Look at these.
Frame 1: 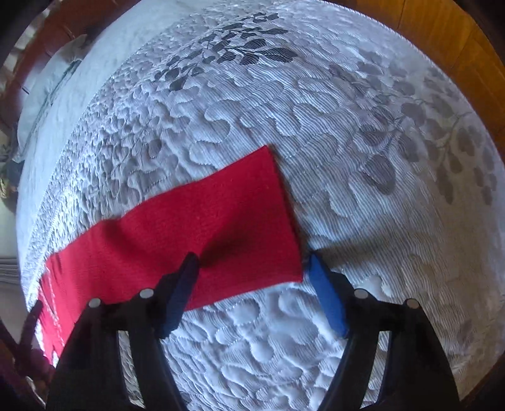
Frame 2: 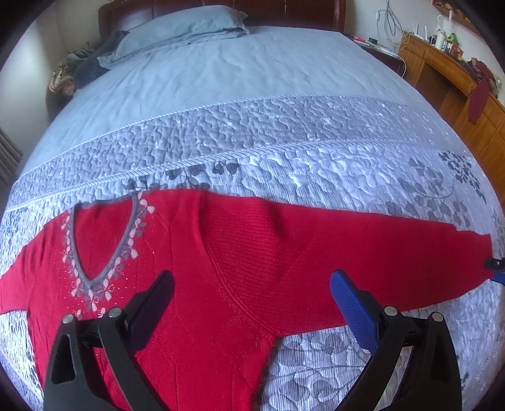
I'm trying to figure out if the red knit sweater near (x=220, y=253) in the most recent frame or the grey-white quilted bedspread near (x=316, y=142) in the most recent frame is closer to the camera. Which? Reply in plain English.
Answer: Of the red knit sweater near (x=220, y=253) in the most recent frame and the grey-white quilted bedspread near (x=316, y=142) in the most recent frame, nearest the camera position is the red knit sweater.
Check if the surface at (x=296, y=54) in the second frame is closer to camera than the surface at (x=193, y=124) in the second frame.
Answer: No.
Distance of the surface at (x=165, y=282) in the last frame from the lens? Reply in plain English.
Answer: The range from the camera to the surface at (x=165, y=282) in the last frame is 100 millimeters.
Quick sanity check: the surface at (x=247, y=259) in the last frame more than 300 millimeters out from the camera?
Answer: No.
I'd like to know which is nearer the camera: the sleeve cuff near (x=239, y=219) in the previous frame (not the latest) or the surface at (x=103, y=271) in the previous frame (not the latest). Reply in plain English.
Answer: Of the two, the sleeve cuff near (x=239, y=219) in the previous frame (not the latest) and the surface at (x=103, y=271) in the previous frame (not the latest), the one nearest the camera is the sleeve cuff near (x=239, y=219) in the previous frame (not the latest).
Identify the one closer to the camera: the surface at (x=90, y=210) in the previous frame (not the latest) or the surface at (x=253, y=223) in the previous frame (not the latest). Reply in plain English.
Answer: Weighing the surface at (x=90, y=210) in the previous frame (not the latest) against the surface at (x=253, y=223) in the previous frame (not the latest) for camera distance, the nearer is the surface at (x=253, y=223) in the previous frame (not the latest).
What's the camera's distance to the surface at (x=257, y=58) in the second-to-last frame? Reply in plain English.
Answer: The surface at (x=257, y=58) in the second-to-last frame has a depth from the camera of 139 millimeters.
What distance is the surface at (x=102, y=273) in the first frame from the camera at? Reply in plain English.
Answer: The distance from the camera to the surface at (x=102, y=273) in the first frame is 149 millimeters.
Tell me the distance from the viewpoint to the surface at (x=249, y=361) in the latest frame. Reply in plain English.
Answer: Judging by eye, the surface at (x=249, y=361) in the latest frame is 147 millimeters from the camera.
